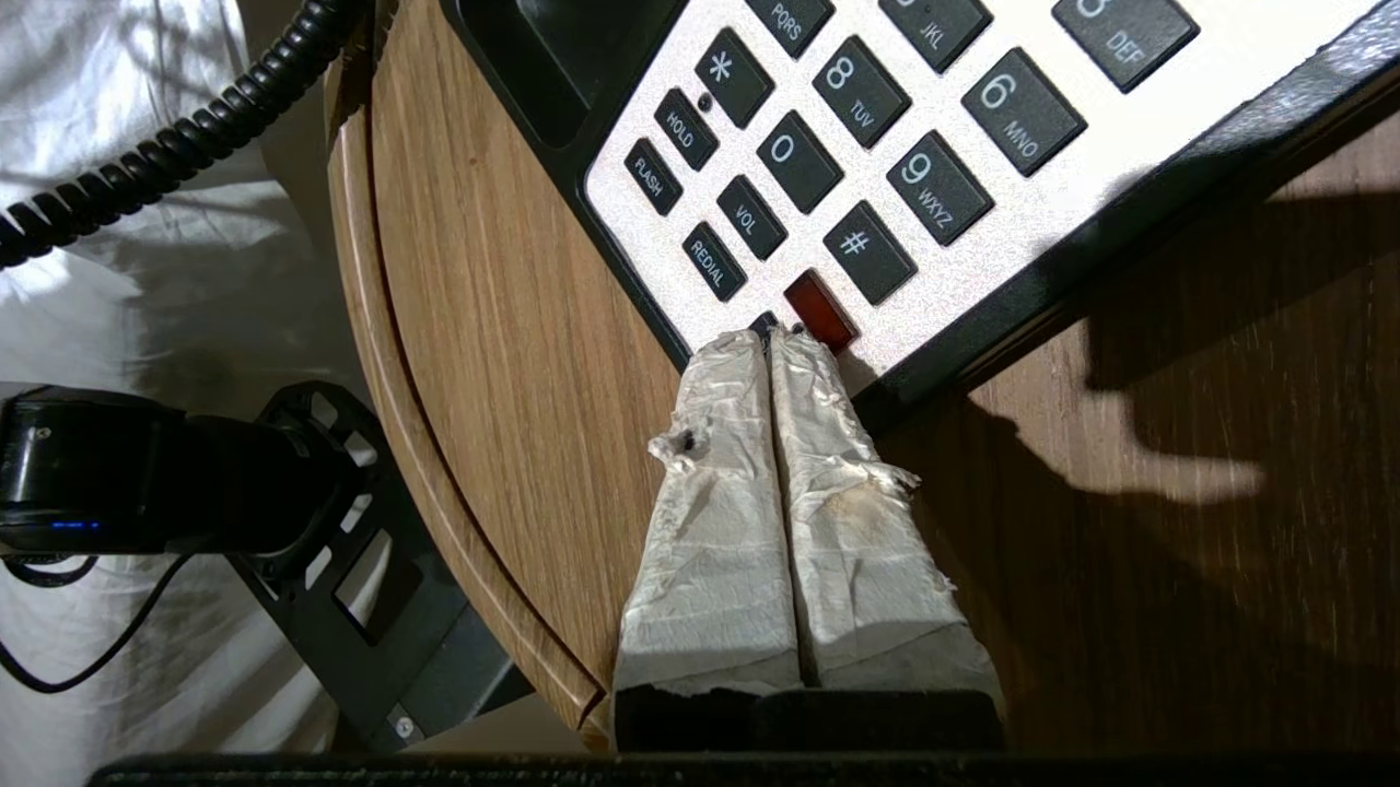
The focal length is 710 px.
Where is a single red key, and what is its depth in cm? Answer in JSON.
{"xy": [819, 309], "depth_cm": 12.5}
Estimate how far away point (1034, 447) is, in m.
0.143
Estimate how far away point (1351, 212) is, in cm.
10.7
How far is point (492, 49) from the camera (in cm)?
17.2
